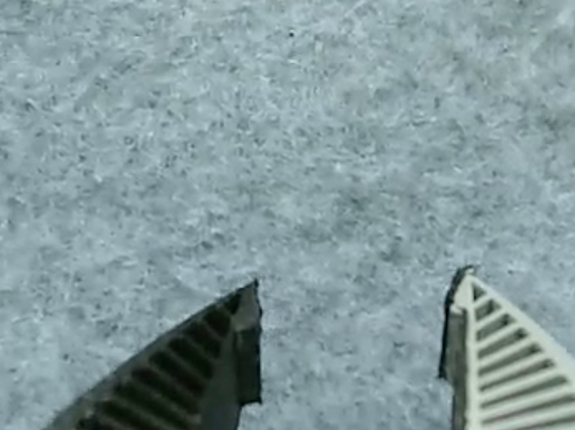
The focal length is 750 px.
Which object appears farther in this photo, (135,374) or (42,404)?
(42,404)

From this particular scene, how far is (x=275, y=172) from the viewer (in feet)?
0.51

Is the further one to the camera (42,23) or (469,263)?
(42,23)

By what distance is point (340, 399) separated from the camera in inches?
5.71

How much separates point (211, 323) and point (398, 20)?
7.6 cm

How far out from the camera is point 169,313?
155 mm

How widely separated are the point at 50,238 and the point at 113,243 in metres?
0.01

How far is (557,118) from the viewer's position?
145mm

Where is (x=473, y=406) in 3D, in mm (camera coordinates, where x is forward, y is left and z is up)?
(96, -24, -25)

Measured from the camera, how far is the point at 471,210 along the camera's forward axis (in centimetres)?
14.5

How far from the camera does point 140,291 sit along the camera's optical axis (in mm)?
157

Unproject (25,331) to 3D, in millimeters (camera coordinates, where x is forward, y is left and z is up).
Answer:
(161, 56, -25)

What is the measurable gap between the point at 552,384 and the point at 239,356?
4.7cm

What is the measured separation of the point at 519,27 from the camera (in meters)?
0.15

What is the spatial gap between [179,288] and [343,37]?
6.3 cm

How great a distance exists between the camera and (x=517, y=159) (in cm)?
14.5

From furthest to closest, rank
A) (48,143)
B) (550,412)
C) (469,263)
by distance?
(48,143)
(469,263)
(550,412)

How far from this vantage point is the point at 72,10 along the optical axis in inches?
6.72

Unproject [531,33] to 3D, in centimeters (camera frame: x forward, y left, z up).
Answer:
(14.8, -4.9, 3.6)

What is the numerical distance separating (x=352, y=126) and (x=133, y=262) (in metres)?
0.05

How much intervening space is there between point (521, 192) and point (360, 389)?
0.161ft

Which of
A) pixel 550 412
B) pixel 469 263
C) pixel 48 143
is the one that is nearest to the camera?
pixel 550 412
